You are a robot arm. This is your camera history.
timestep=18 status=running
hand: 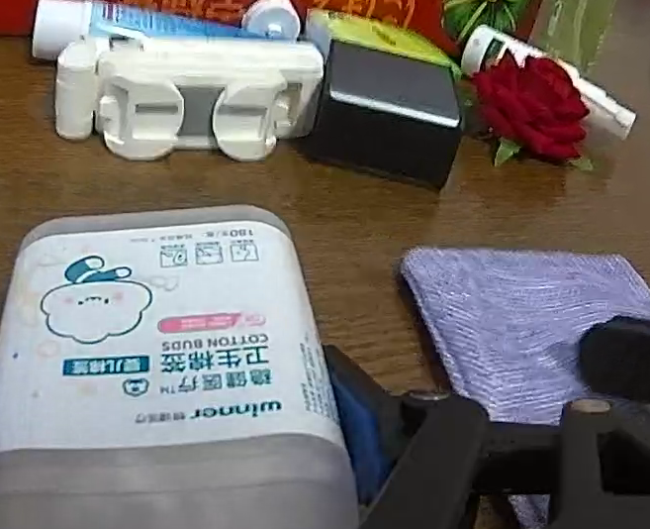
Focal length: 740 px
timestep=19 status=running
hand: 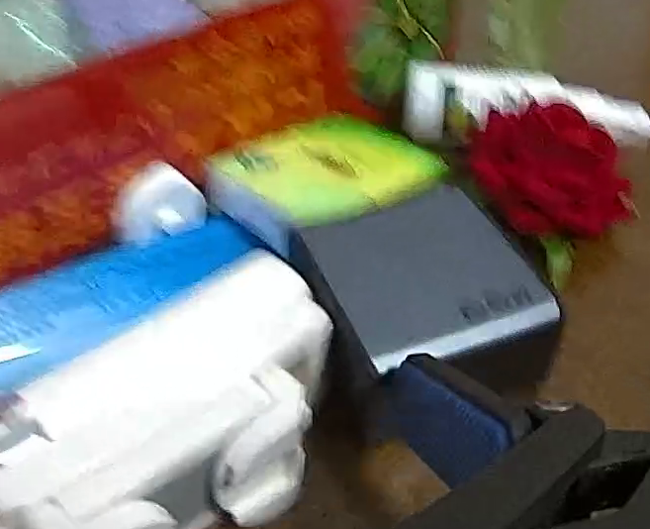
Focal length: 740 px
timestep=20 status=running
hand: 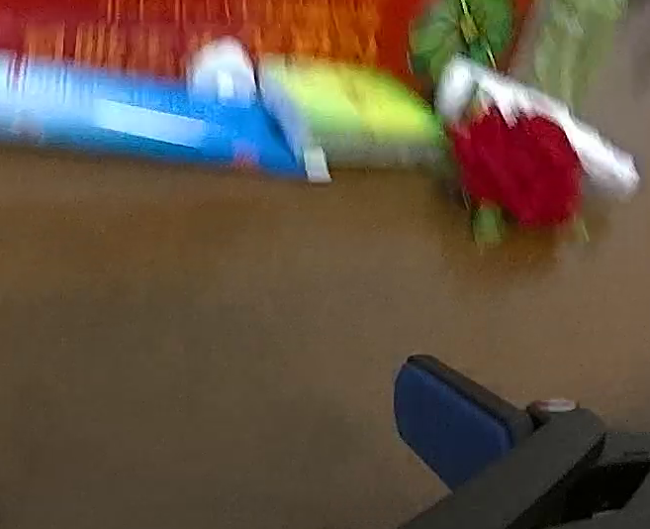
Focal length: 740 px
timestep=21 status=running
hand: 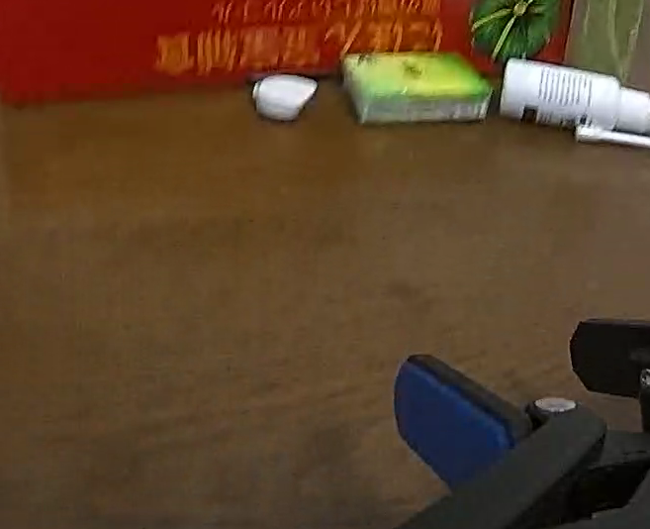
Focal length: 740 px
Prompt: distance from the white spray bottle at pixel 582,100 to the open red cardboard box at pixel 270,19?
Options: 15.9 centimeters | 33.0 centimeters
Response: 15.9 centimeters

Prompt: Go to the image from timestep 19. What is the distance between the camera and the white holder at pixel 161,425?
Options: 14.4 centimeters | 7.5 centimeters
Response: 14.4 centimeters

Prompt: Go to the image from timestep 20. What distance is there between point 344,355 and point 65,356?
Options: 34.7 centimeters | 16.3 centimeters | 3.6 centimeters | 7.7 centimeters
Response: 7.7 centimeters

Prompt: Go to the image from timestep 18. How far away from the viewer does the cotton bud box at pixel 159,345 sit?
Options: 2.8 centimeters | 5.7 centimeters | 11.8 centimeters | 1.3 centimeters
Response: 11.8 centimeters

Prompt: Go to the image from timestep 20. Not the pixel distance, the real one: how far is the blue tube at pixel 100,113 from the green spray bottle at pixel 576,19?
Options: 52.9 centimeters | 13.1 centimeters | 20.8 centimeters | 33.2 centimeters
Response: 20.8 centimeters

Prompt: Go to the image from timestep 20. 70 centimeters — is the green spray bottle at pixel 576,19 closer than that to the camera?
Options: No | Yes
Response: Yes

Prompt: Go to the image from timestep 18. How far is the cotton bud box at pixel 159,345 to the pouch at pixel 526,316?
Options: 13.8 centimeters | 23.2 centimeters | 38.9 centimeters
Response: 13.8 centimeters

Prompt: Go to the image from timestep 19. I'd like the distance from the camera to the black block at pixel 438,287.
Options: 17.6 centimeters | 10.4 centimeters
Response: 17.6 centimeters

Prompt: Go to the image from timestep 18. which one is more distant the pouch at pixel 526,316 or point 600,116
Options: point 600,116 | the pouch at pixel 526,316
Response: point 600,116

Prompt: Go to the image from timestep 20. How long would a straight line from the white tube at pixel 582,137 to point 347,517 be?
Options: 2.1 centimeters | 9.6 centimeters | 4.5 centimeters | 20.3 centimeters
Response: 20.3 centimeters

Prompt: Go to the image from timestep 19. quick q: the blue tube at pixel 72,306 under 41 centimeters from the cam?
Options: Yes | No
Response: Yes

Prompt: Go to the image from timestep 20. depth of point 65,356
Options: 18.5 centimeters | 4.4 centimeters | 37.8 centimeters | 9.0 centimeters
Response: 18.5 centimeters

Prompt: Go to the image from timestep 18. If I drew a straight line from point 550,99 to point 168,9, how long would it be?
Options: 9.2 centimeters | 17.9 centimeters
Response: 17.9 centimeters

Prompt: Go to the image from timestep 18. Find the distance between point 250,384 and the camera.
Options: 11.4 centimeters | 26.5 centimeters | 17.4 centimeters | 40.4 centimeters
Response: 11.4 centimeters

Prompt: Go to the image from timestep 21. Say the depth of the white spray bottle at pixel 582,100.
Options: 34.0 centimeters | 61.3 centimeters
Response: 34.0 centimeters

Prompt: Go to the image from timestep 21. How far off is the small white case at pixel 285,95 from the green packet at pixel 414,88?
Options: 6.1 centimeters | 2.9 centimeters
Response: 6.1 centimeters

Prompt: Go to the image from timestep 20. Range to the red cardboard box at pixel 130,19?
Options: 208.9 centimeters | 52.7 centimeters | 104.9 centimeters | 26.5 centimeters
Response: 26.5 centimeters

